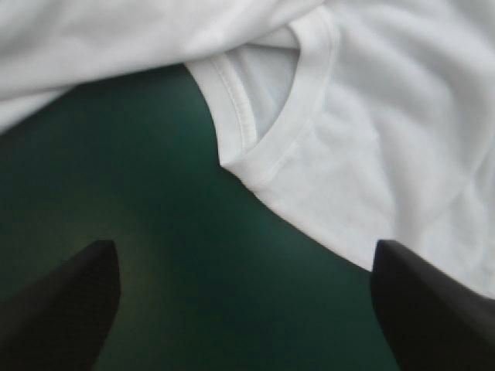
the collar at (x=274, y=151) lateral side vs the fingertips	Right
the collar at (x=274, y=151) approach depth from the jaw tips	126 mm
